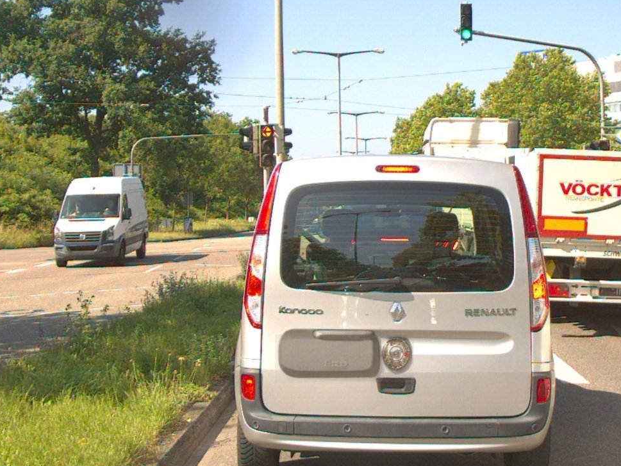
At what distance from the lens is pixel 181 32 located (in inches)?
2923

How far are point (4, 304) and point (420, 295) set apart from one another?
15673 mm

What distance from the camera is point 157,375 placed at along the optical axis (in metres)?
8.12

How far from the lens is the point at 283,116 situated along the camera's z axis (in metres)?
24.0

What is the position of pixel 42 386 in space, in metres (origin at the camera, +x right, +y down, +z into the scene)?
(-1.82, 1.00, 7.21)

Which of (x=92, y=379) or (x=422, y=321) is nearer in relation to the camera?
(x=422, y=321)

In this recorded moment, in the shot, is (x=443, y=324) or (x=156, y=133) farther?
(x=156, y=133)

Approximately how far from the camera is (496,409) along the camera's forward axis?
5.31 meters

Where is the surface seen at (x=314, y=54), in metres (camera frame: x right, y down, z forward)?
(0.28, -9.86, 59.70)

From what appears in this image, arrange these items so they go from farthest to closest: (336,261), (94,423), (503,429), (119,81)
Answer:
(119,81) → (336,261) → (94,423) → (503,429)

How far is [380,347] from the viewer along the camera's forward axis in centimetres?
544

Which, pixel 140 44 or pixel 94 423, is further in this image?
pixel 140 44

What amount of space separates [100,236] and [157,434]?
84.5 ft

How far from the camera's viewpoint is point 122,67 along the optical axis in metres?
69.0

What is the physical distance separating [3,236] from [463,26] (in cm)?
3025

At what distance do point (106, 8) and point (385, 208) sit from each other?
66.9 metres

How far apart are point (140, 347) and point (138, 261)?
2516 cm

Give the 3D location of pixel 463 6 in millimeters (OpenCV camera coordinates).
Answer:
(3511, -4978, 23574)

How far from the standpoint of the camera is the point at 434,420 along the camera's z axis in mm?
5259

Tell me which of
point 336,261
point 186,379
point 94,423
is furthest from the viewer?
point 186,379

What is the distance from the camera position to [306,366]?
18.4ft

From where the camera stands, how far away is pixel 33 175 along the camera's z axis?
61.0 m

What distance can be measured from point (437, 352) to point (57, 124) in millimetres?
71357
